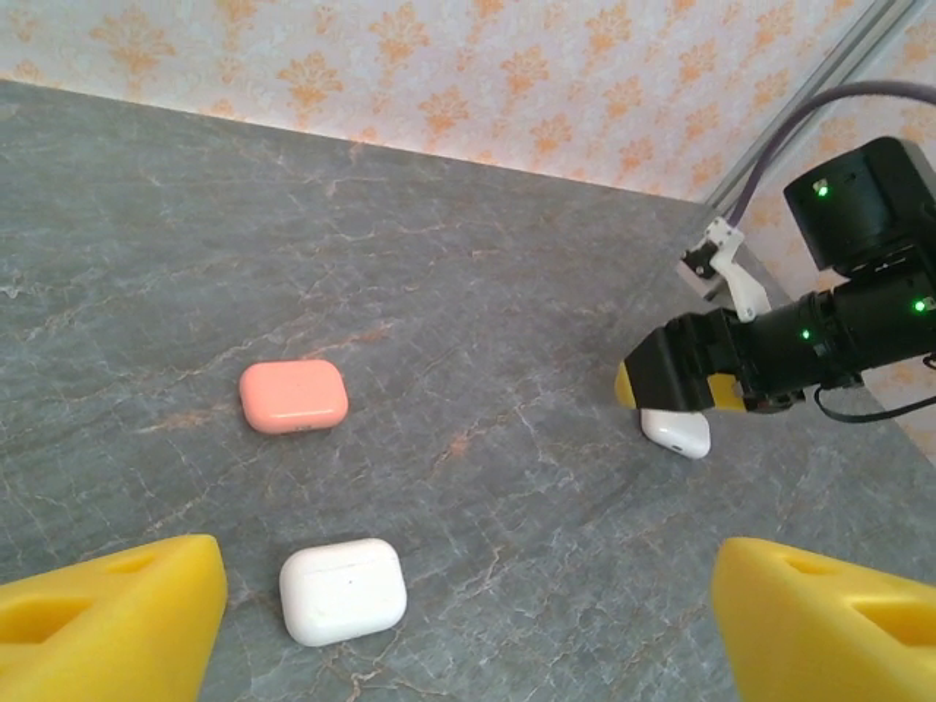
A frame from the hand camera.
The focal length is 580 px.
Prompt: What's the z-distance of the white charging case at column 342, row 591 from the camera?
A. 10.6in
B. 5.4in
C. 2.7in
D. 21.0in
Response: A

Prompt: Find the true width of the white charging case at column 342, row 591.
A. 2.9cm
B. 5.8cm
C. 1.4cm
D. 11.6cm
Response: B

